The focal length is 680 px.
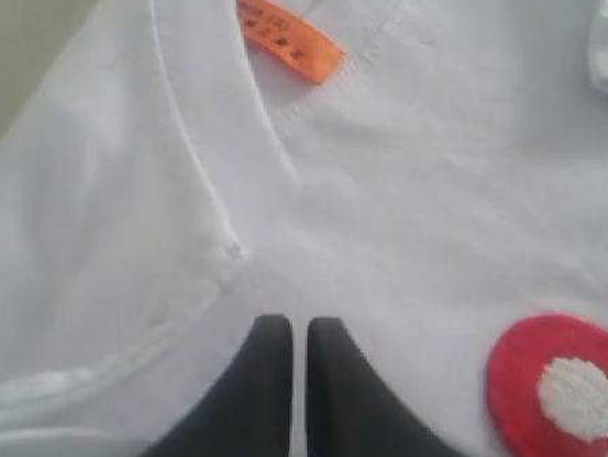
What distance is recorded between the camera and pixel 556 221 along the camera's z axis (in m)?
0.171

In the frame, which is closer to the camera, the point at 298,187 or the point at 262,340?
the point at 262,340

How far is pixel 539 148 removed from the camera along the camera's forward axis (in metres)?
0.182

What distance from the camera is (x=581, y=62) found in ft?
0.639

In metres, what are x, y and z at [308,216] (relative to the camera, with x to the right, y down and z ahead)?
(0.001, -0.003, 0.164)

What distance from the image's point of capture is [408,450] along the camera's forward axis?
0.078m

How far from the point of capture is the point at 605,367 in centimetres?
15.0

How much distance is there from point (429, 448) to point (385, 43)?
133mm

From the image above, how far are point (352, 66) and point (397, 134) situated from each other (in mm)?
23

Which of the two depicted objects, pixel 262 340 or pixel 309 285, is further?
pixel 309 285

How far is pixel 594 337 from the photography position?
15.4cm

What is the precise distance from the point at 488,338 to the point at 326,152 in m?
0.060

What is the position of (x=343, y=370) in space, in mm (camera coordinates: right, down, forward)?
(6, 21, 101)

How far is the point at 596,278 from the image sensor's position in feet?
0.536

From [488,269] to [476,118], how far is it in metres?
0.045

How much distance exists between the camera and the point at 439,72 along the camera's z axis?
0.187 meters

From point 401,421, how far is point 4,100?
0.448 ft

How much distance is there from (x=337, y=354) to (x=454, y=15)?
12.5cm

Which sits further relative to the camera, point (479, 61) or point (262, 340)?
point (479, 61)

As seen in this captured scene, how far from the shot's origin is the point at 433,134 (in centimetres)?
17.9

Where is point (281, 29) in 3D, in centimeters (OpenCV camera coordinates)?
(-0.6, -5.3, 18.2)
